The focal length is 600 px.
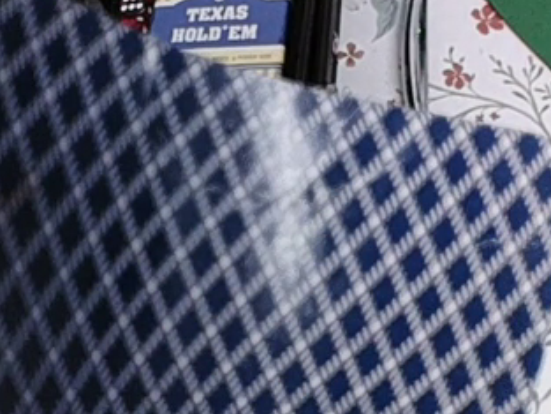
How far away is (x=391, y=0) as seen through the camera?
27.2cm

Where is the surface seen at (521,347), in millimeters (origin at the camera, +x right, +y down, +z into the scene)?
(23, 13, 52)

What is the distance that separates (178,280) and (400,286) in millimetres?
19

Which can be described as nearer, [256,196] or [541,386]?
[256,196]

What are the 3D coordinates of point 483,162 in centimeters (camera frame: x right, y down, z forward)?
(1.8, -0.4, 5.1)

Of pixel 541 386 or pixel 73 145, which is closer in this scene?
pixel 73 145

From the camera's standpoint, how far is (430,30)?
26.2cm

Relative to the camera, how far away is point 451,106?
248mm

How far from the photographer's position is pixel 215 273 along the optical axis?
0.163ft

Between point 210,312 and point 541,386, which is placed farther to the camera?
point 541,386

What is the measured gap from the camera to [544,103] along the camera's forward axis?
9.41 inches

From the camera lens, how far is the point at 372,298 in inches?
1.99

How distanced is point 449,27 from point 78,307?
24.9cm

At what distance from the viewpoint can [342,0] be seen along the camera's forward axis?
0.277m

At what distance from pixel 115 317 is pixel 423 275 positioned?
27mm

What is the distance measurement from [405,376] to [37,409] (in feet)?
0.111

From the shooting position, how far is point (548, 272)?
52mm

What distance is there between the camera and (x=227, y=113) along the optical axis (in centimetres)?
5.0

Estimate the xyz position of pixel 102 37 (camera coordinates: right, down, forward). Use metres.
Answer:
(-0.015, -0.015, 0.049)

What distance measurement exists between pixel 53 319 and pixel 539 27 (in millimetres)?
260
